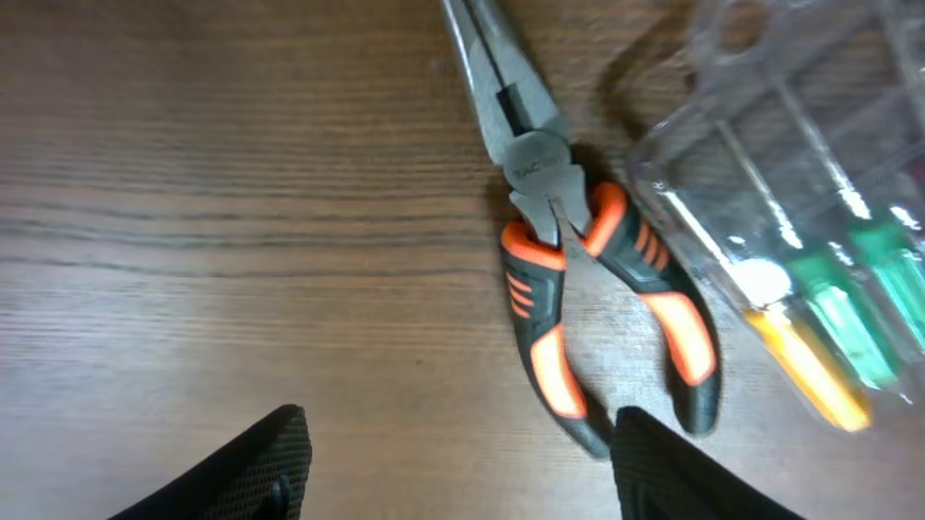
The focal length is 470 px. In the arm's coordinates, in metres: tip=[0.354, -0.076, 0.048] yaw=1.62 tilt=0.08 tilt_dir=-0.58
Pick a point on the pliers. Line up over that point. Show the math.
Pliers: at (522, 120)
Where the gripper would land: (467, 286)
Offset right in the picture: about 0.013 m
Offset up in the picture: about 0.053 m
Picture right, in the arm's axes = (cos(yaw), sin(yaw)) = (cos(1.62), sin(1.62)) = (-0.049, 0.999)
Picture up, in the arm's axes = (-sin(yaw), cos(yaw)) = (-0.999, -0.049)
Move = offset right * picture right + offset up * picture up = 0.013 * (-0.049, 0.999) + 0.053 * (-0.999, -0.049) = (-0.054, 0.010) m
Goal = tip + move = (0.354, -0.076) + (-0.054, 0.010) = (0.300, -0.066) m
Distance to move = sqrt((-0.054)^2 + 0.010^2) = 0.055 m
Lined up already (within 0.02 m)? 0.055 >= 0.02, so no
